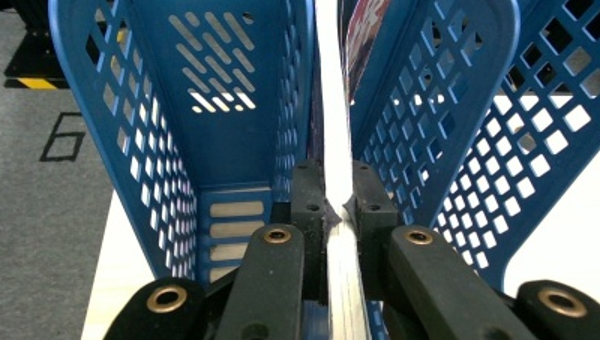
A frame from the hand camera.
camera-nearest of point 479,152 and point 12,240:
point 479,152
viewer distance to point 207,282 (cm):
32.1
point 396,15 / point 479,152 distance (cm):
14.0
